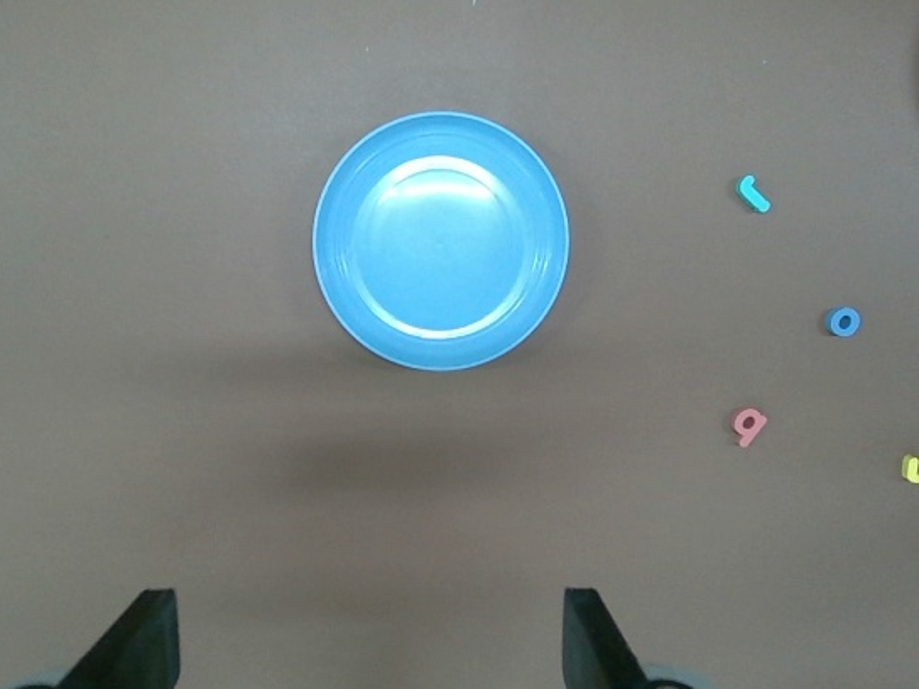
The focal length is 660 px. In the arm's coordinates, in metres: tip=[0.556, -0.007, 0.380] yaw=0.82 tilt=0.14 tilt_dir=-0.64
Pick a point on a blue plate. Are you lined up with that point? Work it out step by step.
Blue plate: at (440, 245)
Where the gripper would land: (393, 326)
Error right in the image ≈ 0.038 m
Error up in the image ≈ 0.063 m
Image right, in the arm's axes = (cos(yaw), sin(yaw)) = (cos(0.82), sin(0.82)) = (0.682, 0.731)
Image up, in the arm's axes = (-sin(yaw), cos(yaw)) = (-0.731, 0.682)
Move = error right × image right + error up × image up = 0.038 × (0.682, 0.731) + 0.063 × (-0.731, 0.682) = (-0.020, 0.071) m
Target = tip + move = (0.556, -0.007) + (-0.020, 0.071) = (0.536, 0.064) m
Distance to move = √((-0.020)² + 0.071²) = 0.074 m
Lined up (within 0.02 m)? 0.074 ≥ 0.02, so no
